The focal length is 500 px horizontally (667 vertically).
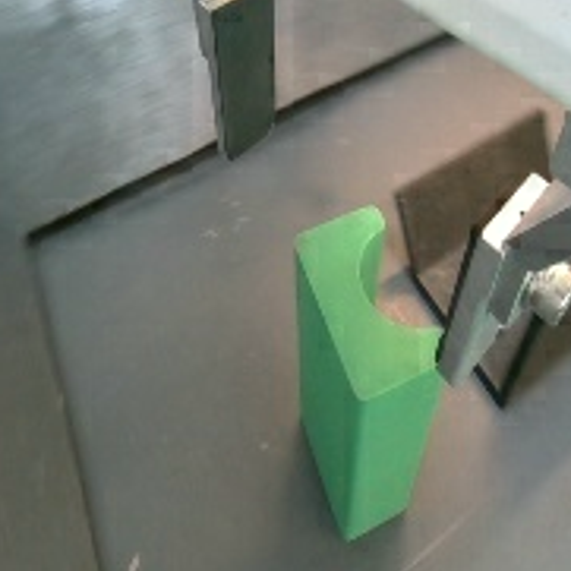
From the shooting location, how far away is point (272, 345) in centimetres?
28.7

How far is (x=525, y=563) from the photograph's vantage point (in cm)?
22.0

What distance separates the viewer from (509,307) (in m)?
0.11

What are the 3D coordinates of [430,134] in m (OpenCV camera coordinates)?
(0.109, -0.085, 0.371)

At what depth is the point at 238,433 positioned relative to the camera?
0.26m

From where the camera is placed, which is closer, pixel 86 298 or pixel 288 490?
pixel 288 490

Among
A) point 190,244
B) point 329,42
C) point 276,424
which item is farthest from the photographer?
point 329,42

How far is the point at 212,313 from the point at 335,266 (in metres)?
0.14

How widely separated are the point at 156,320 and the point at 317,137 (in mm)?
160

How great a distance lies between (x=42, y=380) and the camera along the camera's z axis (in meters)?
0.27

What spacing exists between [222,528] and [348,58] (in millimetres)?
283

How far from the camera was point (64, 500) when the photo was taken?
232 mm

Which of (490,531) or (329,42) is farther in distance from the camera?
(329,42)

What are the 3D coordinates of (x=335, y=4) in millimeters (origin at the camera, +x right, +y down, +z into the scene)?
(39, -162, 389)

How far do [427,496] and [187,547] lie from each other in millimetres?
119

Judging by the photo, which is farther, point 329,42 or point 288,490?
point 329,42

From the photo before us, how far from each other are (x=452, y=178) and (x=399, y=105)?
0.10m

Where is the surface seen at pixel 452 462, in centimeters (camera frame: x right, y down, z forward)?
(8.6, 6.8, 24.7)

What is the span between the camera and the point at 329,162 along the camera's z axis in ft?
1.18

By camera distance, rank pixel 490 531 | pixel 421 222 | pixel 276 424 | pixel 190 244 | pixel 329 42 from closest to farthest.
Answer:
pixel 490 531
pixel 276 424
pixel 421 222
pixel 190 244
pixel 329 42

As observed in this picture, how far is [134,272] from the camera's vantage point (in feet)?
1.05

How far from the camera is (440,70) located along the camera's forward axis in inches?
16.09

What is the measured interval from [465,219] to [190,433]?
191 mm
